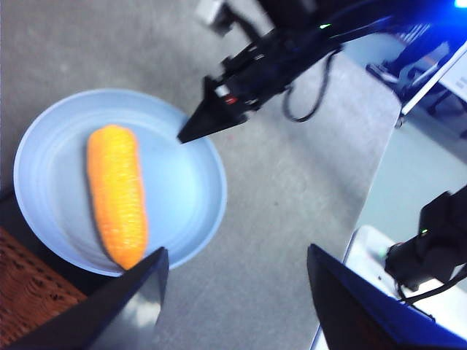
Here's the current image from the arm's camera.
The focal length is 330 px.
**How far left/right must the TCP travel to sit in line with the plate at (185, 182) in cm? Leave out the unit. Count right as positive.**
-7.2

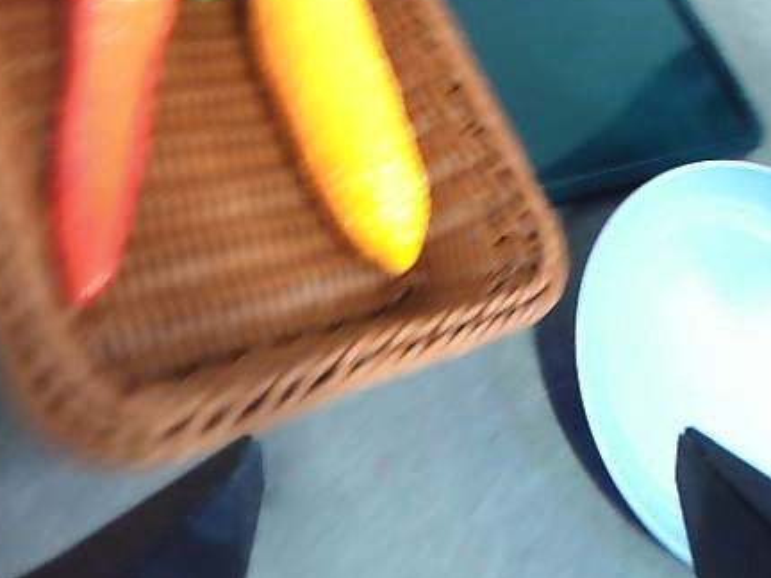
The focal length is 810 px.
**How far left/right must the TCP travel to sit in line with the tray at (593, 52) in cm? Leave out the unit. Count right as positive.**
7.3

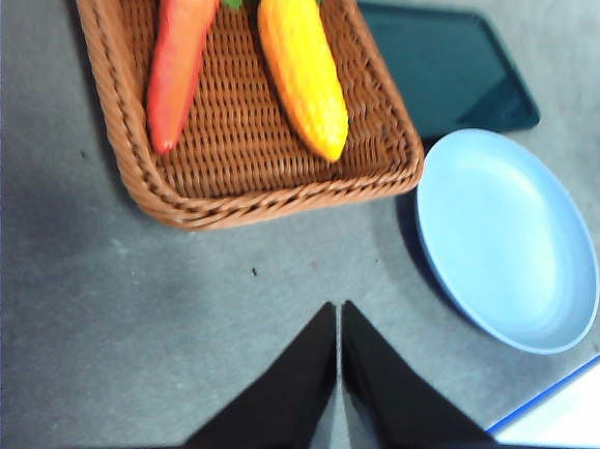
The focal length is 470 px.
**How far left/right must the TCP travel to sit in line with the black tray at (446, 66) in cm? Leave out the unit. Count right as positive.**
11.2

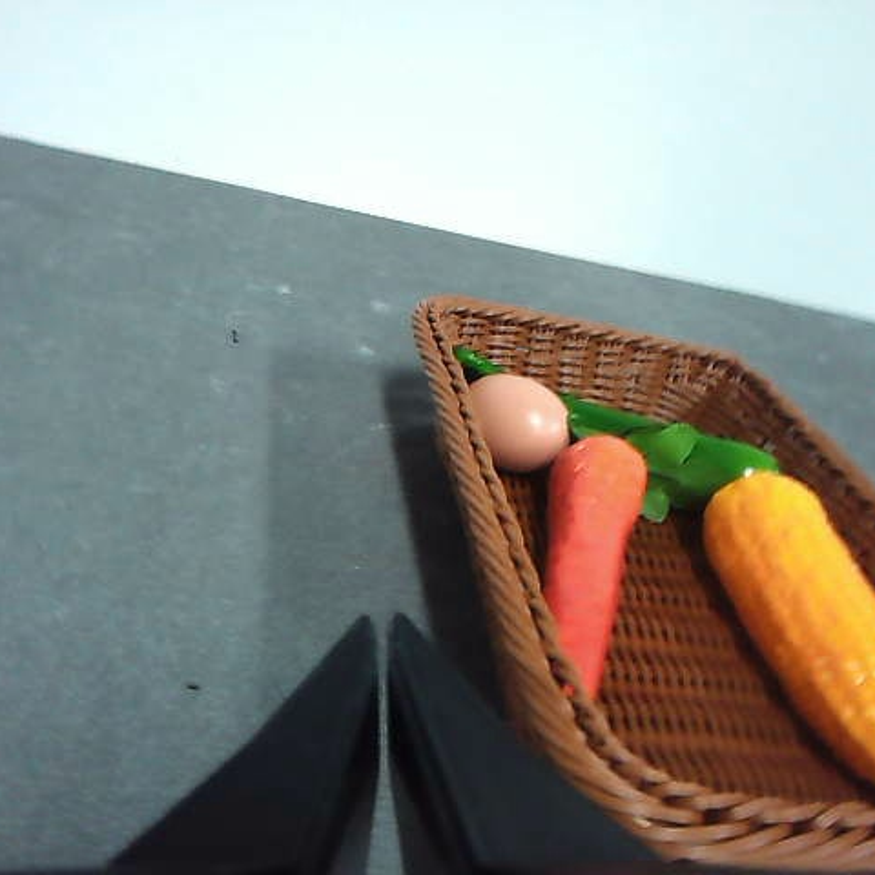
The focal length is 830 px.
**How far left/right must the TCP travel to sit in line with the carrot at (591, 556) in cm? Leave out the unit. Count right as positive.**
7.5

